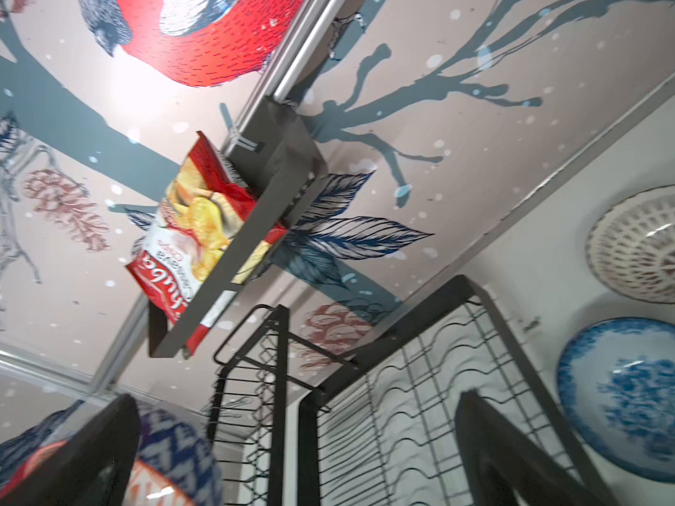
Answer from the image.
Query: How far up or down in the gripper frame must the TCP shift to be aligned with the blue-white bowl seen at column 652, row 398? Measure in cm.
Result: 17.3 down
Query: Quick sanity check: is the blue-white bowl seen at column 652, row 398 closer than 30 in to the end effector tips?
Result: yes
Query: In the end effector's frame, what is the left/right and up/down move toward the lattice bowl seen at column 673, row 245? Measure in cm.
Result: 37.7 to the right; 7.3 down
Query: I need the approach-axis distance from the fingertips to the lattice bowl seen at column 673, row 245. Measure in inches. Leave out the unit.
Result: 8.3
